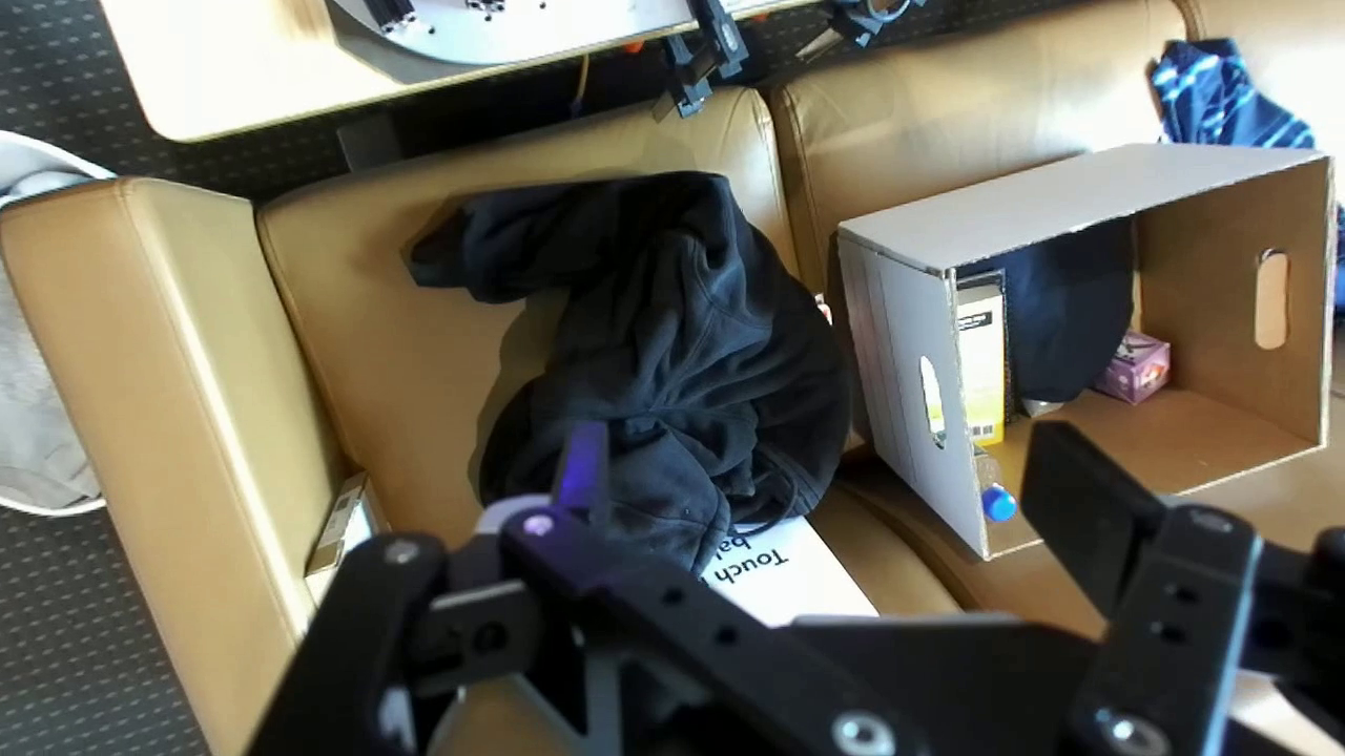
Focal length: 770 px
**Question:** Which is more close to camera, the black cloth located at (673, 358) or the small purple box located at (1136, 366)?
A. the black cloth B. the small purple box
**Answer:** A

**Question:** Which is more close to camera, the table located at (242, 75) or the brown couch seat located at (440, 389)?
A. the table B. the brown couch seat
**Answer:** A

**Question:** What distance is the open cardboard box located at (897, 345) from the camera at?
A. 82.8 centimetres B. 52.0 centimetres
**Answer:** A

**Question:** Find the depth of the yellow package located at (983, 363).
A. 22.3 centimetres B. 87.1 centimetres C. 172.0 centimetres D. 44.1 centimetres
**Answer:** B

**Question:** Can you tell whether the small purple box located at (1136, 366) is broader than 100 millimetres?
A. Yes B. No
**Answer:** B

